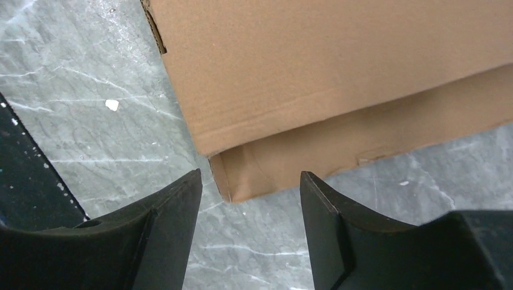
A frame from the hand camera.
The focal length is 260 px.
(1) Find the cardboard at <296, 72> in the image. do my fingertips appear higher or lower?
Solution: In the image, the fingertips appear lower than the cardboard at <296, 72>.
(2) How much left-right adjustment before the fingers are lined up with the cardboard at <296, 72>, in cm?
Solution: 2.5 centimetres right.
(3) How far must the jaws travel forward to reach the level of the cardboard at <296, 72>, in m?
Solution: Looks like 0.044 metres.
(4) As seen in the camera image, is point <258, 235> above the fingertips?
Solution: No.
